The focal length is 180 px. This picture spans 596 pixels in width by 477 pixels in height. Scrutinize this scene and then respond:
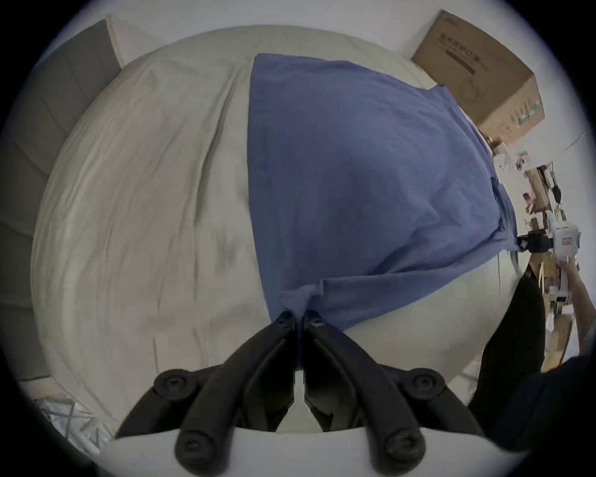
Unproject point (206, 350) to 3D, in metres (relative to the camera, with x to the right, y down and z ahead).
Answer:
(-0.074, 0.090, 0.111)

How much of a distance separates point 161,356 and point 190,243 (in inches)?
4.26

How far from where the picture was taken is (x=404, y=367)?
5.06 inches

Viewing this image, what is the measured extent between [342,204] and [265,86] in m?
0.222

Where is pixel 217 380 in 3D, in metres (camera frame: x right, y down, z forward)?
(-0.029, 0.051, 0.045)

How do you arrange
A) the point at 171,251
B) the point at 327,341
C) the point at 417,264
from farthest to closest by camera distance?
1. the point at 417,264
2. the point at 171,251
3. the point at 327,341

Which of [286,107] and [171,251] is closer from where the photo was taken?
[171,251]

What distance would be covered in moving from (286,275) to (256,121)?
177mm

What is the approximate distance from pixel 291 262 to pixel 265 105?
0.669 feet

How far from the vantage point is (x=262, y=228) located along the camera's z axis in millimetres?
141

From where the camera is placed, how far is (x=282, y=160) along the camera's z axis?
0.162m

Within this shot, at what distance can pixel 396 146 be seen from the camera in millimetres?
192

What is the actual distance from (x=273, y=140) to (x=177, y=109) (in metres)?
0.168

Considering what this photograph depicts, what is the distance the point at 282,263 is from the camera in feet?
0.443

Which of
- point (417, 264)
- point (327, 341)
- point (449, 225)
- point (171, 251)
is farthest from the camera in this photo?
point (449, 225)

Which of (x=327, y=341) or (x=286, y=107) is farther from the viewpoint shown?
(x=286, y=107)

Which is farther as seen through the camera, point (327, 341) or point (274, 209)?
point (274, 209)

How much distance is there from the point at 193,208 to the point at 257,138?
0.101m

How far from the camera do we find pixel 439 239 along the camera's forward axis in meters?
0.159

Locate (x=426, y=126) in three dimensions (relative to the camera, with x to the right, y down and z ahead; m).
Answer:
(0.229, -0.202, 0.219)

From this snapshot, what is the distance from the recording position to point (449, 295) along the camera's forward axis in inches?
6.07

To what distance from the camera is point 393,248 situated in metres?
0.153

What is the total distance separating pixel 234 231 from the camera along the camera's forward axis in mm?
139
